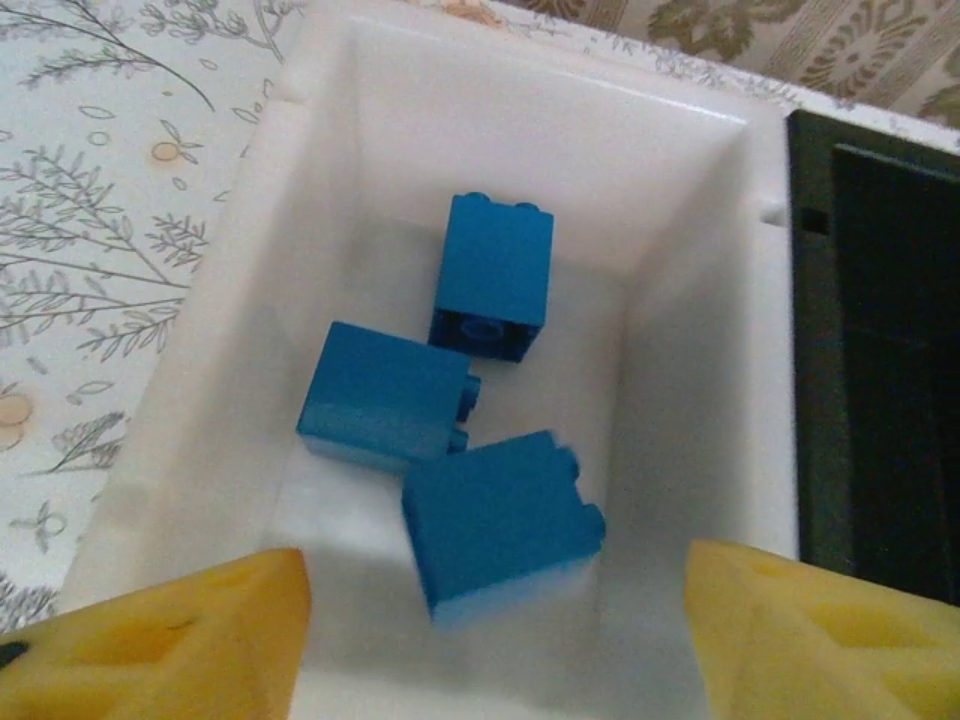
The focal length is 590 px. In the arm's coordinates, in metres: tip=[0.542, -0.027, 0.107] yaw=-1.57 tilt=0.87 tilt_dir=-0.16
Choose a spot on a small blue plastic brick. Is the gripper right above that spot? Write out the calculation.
Small blue plastic brick: pixel (495, 269)
Going straight down, the gripper lands at: (464, 584)
Gap right in the picture ≈ 0.010 m
Gap up in the picture ≈ 0.085 m
Picture right, in the arm's axes = (cos(yaw), sin(yaw)) = (cos(-1.57), sin(-1.57)) = (0.001, -1.000)
Picture up, in the arm's axes = (-sin(yaw), cos(yaw)) = (1.000, 0.001)
Move = gap right · picture right + gap up · picture up = 0.010 · (0.001, -1.000) + 0.085 · (1.000, 0.001) = (0.085, -0.010) m
New position = tip + move = (0.542, -0.027) + (0.085, -0.010) = (0.627, -0.037) m
Length of the move = √(0.085² + (-0.010)²) = 0.086 m
Lined up (within 0.02 m)? 0.086 ≥ 0.02, so no
